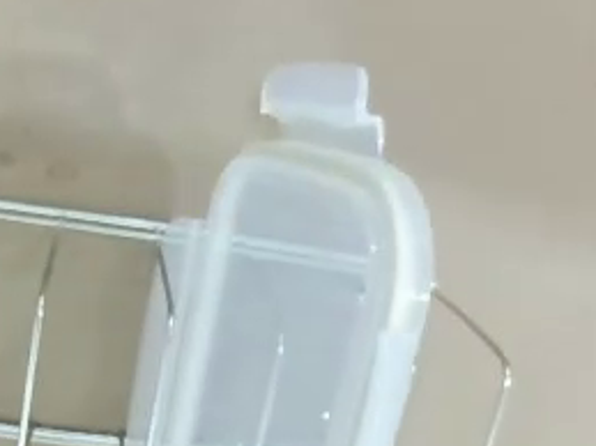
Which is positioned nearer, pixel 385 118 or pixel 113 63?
pixel 113 63

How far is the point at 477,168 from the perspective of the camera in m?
0.348

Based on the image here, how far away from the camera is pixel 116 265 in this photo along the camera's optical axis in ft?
1.055

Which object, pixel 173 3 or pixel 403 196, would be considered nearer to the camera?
pixel 403 196

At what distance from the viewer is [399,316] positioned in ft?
0.611

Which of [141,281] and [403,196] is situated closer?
[403,196]

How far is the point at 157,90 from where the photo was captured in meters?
0.317

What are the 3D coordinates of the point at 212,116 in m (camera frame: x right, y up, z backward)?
(-0.032, 0.042, -0.323)

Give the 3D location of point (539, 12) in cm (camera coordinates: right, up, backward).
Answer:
(10.5, 9.1, -34.5)

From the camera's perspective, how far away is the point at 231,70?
0.322 metres

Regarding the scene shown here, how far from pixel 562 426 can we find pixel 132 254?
0.214m

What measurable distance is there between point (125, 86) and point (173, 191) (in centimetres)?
4.5

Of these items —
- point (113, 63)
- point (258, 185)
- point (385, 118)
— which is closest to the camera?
point (258, 185)

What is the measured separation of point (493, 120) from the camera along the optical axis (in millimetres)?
347

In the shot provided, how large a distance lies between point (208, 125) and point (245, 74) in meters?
0.024

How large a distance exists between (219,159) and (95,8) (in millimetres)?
76

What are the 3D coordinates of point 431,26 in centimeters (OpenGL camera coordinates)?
(5.6, 8.1, -33.6)

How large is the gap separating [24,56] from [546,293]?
0.241m

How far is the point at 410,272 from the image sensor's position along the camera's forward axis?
0.616ft

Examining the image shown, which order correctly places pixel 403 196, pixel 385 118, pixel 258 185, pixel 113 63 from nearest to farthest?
pixel 403 196
pixel 258 185
pixel 113 63
pixel 385 118

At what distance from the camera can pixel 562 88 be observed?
0.352 metres

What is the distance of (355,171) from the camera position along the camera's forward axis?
20.7cm

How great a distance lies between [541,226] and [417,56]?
92mm
